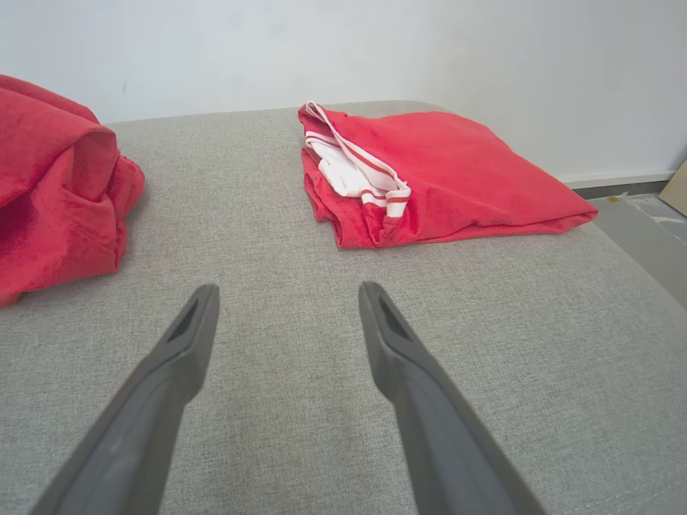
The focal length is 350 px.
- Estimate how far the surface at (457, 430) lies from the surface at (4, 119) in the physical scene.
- 24.2 centimetres
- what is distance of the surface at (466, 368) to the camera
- 20.6 centimetres
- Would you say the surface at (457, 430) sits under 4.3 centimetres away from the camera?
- nope
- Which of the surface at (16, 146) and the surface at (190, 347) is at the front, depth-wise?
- the surface at (190, 347)
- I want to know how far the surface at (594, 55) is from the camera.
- 71.7 centimetres
